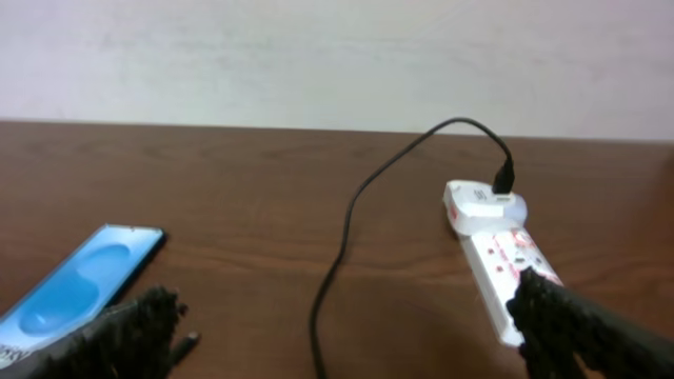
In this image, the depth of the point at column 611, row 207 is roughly 43cm.
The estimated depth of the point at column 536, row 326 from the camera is 8cm.
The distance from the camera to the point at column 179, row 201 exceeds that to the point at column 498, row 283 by 14cm.
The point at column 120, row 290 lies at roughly 30cm from the camera.
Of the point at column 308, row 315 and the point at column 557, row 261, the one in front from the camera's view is the point at column 308, row 315.
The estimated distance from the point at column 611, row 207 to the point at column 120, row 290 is 56cm.
